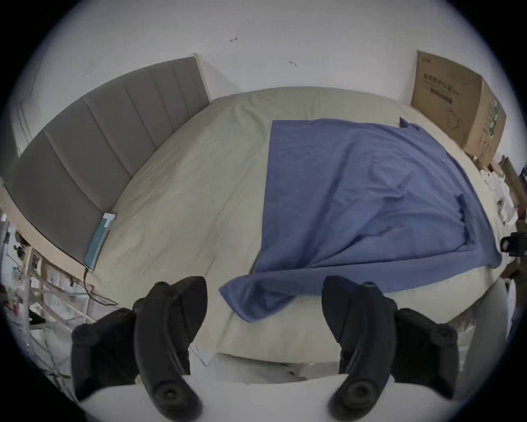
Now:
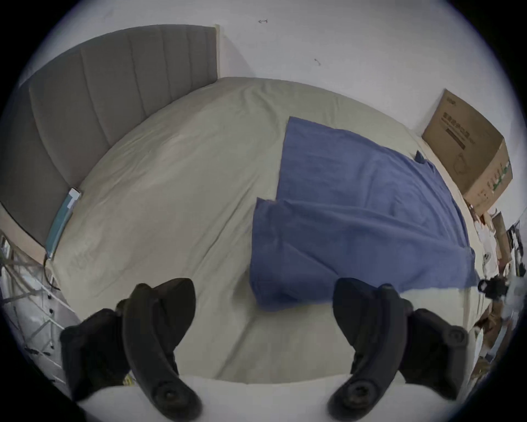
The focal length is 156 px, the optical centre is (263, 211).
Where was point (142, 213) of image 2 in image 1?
[171, 216]
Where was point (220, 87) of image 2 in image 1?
[213, 109]
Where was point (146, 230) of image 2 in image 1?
[176, 225]
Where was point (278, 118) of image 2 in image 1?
[263, 124]
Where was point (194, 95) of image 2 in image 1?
[192, 121]
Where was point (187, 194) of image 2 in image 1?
[202, 196]
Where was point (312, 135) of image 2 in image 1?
[294, 131]
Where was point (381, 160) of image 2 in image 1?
[362, 136]
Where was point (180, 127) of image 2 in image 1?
[187, 151]
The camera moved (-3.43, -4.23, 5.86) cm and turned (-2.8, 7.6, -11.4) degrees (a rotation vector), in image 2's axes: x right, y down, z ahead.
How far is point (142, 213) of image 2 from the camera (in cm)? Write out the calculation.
In image 1: (171, 216)
Lens distortion: too large to triangulate
Depth by eye: about 16.7 cm
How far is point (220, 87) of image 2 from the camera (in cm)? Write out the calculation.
In image 1: (213, 109)
Lens distortion: too large to triangulate
Depth by eye: about 52.3 cm
